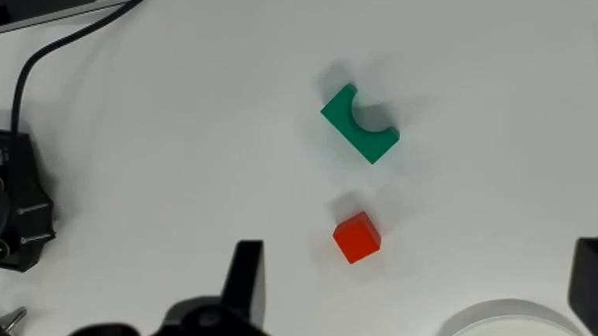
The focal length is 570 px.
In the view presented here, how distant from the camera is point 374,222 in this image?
0.49m

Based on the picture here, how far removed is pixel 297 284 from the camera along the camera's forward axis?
0.52m

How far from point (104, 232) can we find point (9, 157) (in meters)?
0.11

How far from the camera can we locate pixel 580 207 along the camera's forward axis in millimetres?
453

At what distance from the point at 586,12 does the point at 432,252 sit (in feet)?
0.72

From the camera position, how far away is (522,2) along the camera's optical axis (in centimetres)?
42.7

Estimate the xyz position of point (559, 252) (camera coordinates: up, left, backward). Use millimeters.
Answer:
(-69, -214, -464)

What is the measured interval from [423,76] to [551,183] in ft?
0.44

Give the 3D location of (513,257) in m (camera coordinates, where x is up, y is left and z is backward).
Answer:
(-0.075, -0.179, -0.473)

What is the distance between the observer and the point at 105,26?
0.50m

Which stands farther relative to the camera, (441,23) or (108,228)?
(108,228)

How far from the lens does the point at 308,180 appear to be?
49.5 centimetres

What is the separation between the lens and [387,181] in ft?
1.58

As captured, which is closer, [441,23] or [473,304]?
[441,23]

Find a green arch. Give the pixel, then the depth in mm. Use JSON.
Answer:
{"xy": [353, 131], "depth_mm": 454}

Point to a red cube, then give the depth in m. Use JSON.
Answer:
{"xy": [357, 238], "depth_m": 0.472}

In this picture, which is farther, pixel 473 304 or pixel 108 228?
pixel 108 228

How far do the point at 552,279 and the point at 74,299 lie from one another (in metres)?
0.45

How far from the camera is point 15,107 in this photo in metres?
0.52
